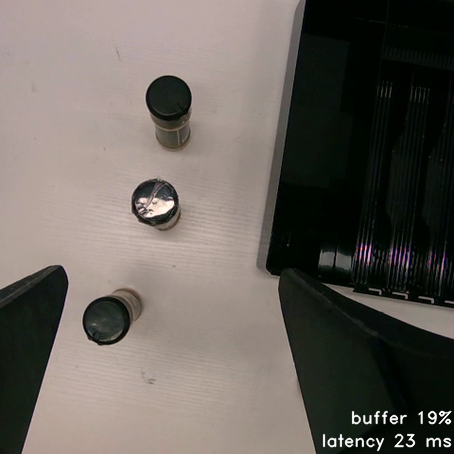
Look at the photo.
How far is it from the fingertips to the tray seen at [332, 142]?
About 347 mm.
